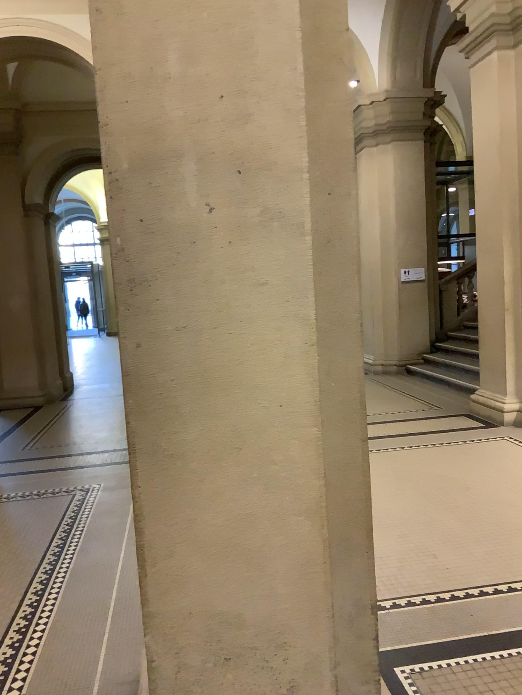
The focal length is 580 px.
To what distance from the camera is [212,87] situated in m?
1.51

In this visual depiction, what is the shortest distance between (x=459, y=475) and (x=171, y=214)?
3799mm

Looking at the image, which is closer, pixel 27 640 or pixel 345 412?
pixel 345 412

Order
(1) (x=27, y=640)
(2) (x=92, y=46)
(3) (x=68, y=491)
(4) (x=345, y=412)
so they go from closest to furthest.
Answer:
(2) (x=92, y=46) → (4) (x=345, y=412) → (1) (x=27, y=640) → (3) (x=68, y=491)

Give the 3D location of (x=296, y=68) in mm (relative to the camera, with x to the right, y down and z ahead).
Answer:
(99, -740, 1575)

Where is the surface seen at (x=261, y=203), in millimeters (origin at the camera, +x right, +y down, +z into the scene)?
(3, -364, 1549)

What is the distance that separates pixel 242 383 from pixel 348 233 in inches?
22.0

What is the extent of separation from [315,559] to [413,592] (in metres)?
1.60

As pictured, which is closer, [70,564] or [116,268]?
[116,268]

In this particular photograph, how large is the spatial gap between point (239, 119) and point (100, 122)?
0.36 meters

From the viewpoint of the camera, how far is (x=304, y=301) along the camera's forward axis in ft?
5.21

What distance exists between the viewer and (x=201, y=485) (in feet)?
5.21

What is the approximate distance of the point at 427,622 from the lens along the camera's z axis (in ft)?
8.91

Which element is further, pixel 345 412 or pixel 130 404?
pixel 345 412

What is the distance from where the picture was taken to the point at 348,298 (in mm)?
1740

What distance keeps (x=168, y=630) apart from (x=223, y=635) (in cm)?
15

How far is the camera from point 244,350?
1.57 metres

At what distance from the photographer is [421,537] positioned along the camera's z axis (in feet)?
11.8

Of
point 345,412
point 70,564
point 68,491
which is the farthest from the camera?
point 68,491

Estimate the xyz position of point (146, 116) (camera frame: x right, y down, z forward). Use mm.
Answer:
(-290, -574, 1490)

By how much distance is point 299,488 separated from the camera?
1.63 metres

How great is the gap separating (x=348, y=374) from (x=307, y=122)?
29.7 inches

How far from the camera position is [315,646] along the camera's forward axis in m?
1.67
